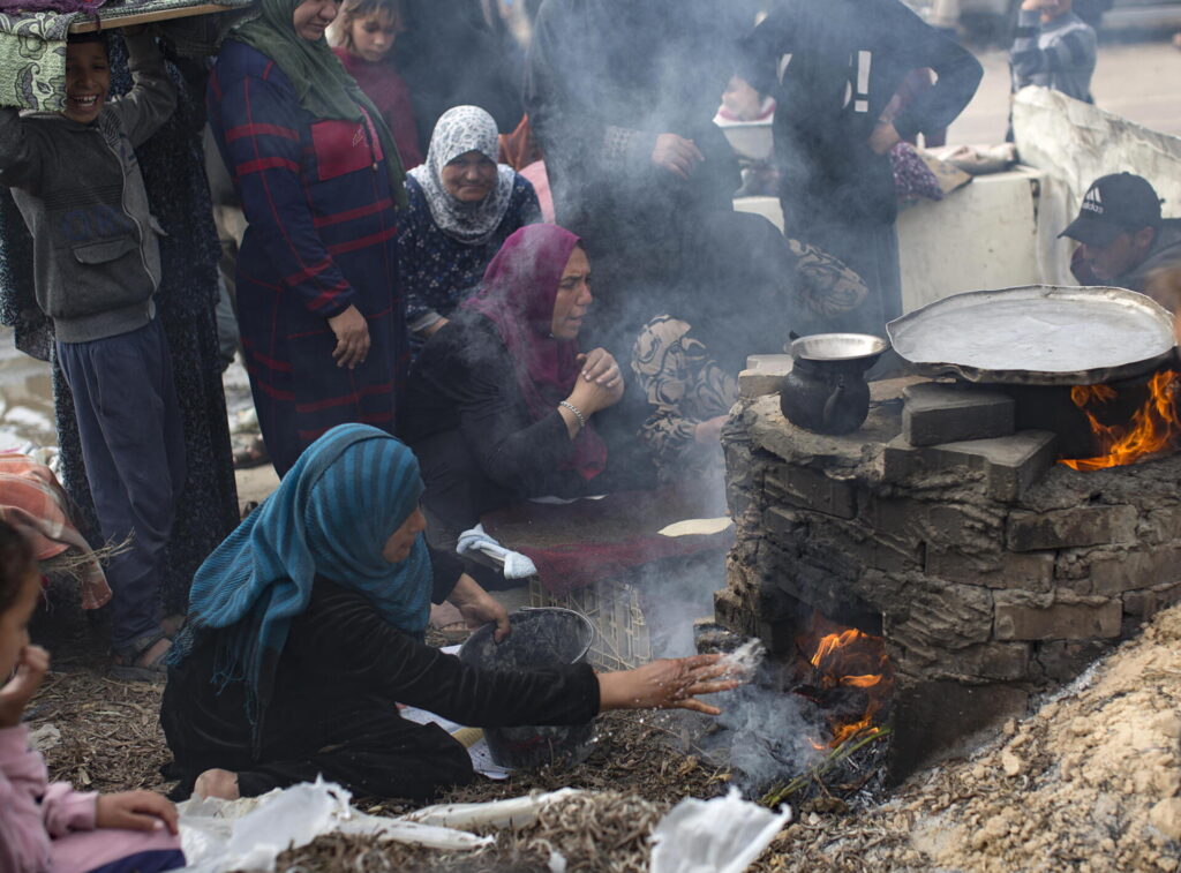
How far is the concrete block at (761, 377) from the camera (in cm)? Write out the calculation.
Edge pixels: (738, 374), (788, 373)
Real size ≈ 17.8 cm
Size in pixels = sqrt((788 - 738)^2 + (374 - 373)^2) = 50 px
Focal length ≈ 1100 px
Depth = focal length * real size / size in pixels = 1100 * 17.8 / 50 = 391.6 cm
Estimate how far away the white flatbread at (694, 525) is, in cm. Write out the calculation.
Edge pixels: (659, 530), (732, 523)
Real size ≈ 32.0 cm
Size in pixels = sqrt((732 - 659)^2 + (530 - 523)^2) = 73 px
Depth = focal length * real size / size in pixels = 1100 * 32.0 / 73 = 482.2 cm
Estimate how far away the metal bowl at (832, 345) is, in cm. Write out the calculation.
Edge pixels: (788, 346), (887, 346)
Real size ≈ 32.4 cm
Size in pixels = 887 - 788 = 99 px
Depth = focal length * real size / size in pixels = 1100 * 32.4 / 99 = 360.0 cm
